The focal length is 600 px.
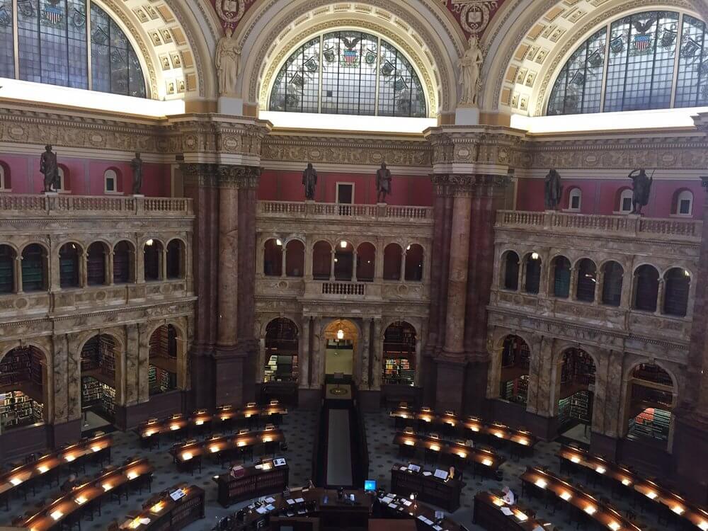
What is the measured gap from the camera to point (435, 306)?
104 feet

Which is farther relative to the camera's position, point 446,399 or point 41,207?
point 446,399

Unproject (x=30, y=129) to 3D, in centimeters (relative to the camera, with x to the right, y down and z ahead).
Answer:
(-1413, -593, 2638)

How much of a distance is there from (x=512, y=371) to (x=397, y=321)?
692 cm

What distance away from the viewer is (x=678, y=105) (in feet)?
92.5

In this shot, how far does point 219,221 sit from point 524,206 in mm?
16199

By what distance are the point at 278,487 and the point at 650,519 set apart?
14387mm

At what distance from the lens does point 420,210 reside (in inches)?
1243

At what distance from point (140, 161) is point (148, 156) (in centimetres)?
286

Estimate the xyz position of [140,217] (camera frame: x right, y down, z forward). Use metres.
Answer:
(-9.91, -2.25, 28.02)

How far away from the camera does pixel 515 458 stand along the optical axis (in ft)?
90.8

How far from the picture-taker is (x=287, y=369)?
34688mm

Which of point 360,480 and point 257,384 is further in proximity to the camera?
point 257,384

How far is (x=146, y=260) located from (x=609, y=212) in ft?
76.7

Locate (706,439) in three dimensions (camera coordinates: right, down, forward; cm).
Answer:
(1363, 671, 2330)

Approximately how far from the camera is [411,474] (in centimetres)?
2372

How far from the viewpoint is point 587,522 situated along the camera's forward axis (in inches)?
878

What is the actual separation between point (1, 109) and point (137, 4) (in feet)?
27.0

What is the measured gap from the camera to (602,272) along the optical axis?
2723cm

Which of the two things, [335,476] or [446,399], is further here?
[446,399]

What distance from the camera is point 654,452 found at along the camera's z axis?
85.6 feet
